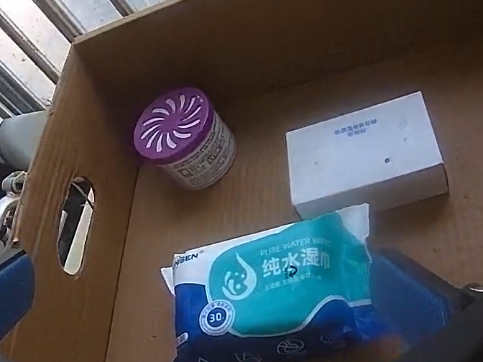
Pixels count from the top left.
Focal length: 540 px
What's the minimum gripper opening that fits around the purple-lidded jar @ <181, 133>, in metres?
0.078

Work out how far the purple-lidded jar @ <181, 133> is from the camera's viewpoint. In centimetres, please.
38.1

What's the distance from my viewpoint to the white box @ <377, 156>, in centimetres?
30.1

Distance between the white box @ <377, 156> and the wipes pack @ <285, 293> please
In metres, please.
0.101

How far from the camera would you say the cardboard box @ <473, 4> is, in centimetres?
33.2

